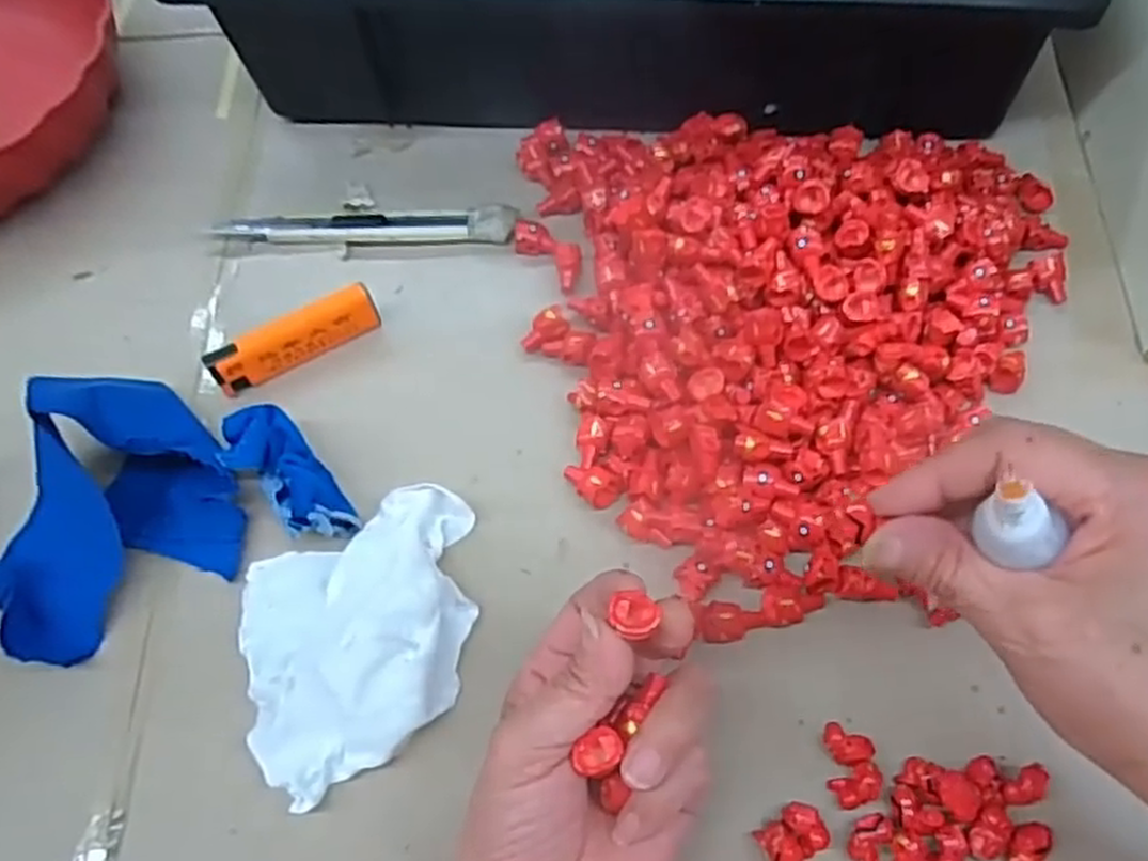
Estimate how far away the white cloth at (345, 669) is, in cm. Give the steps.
Opposite edges: (439, 486), (293, 813)
True span across the line of sight ≈ 14.6 cm
Apparent span = sqrt((439 - 293)^2 + (813 - 486)^2) = 358 px
Focal length ≈ 840 px
Depth = focal length * true span / apparent span = 840 * 14.6 / 358 = 34.3 cm
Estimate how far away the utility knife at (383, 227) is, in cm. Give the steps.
Opposite edges: (212, 231), (519, 223)
True span across the line of sight ≈ 16.2 cm
Apparent span = sqrt((519 - 212)^2 + (231 - 223)^2) = 307 px
Depth = focal length * true span / apparent span = 840 * 16.2 / 307 = 44.3 cm
